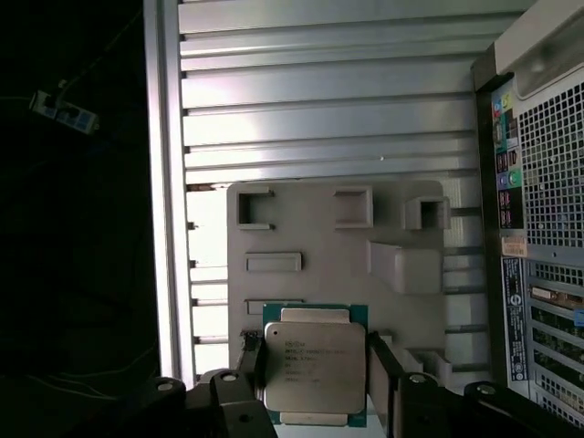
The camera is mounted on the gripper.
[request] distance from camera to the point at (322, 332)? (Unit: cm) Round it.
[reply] The point at (322, 332) sits about 15 centimeters away.
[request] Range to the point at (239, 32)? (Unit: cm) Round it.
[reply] 38 centimeters.
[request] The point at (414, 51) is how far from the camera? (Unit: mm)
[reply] 367 millimeters, roughly.
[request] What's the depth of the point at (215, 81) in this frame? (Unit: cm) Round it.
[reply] Estimated at 38 centimeters.
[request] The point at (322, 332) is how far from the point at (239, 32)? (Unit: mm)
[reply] roughly 342 millimeters
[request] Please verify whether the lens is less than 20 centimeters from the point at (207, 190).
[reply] no
